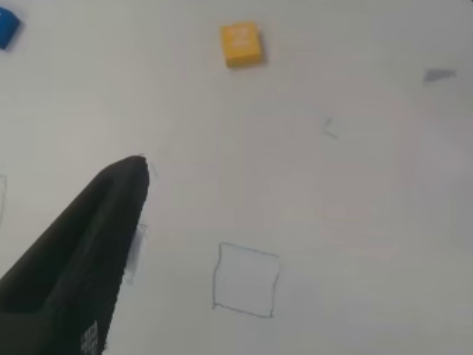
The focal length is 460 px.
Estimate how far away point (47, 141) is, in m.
0.364
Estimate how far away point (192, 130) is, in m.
0.370
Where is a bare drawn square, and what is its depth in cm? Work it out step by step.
Location: (247, 272)
Endpoints: (239, 312), (253, 249)
Span in pixels = √((253 - 239)² + (312 - 249)²) = 65 px
Physical span ≈ 4.9 cm
Distance = focal length · physical span / span in pixels = 460 · 4.9 / 65 = 34.7 cm
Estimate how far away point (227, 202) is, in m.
0.361
